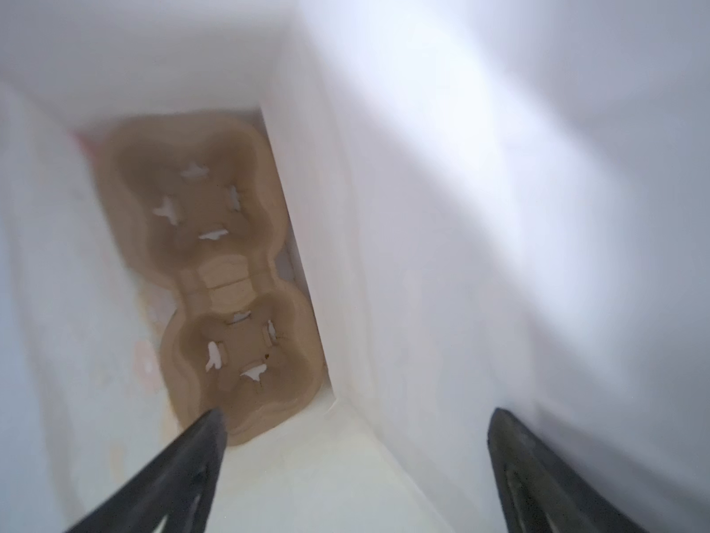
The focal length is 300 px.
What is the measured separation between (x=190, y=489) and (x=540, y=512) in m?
0.092

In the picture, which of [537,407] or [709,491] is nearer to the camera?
[709,491]

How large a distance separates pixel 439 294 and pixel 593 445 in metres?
0.055

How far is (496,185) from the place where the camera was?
78 millimetres

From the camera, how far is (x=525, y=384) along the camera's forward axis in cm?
8.9

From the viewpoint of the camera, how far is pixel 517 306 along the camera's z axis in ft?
0.277

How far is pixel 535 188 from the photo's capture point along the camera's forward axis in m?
0.070

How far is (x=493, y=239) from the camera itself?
0.278ft

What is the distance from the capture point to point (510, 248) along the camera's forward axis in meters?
0.081

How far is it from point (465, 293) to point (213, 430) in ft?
0.285

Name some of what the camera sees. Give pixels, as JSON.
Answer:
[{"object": "brown two-cup carrier", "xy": [220, 276]}]

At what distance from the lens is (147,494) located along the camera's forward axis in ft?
0.208

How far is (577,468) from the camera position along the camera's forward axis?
0.080 m

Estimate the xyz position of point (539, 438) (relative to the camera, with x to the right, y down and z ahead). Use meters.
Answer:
(0.053, 0.047, 0.088)

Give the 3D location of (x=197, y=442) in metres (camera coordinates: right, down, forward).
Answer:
(-0.042, 0.043, 0.081)

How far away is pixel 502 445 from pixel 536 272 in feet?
0.159
